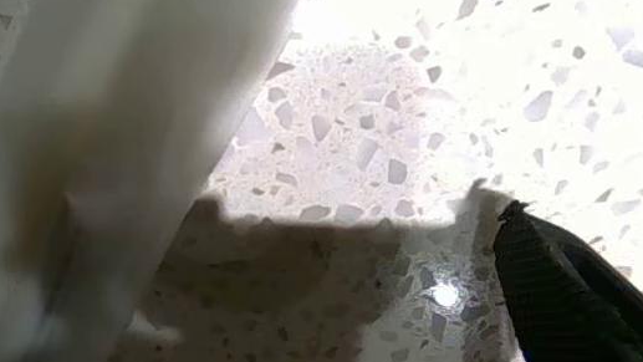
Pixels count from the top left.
What's the range from the camera to the slim translucent sleeve located at x=100, y=138?
A) 75 millimeters B) 126 millimeters
Answer:
B
How far off is the slim translucent sleeve located at x=100, y=138 from the spot at pixel x=309, y=56?
A) 60 millimeters B) 35 millimeters
Answer:
B
what depth is the spot at pixel x=641, y=87 at
A) 56 millimeters B) 89 millimeters C) 35 millimeters D) 142 millimeters
Answer:
D
Compute the norm of the vector from the spot at pixel x=588, y=116 to the spot at pixel x=438, y=0.
A) 32 millimeters B) 7 millimeters C) 3 millimeters D) 15 millimeters
Answer:
A
What's the depth of the spot at pixel x=309, y=56 in this frame?
A) 70 millimeters B) 130 millimeters C) 242 millimeters D) 37 millimeters
Answer:
B
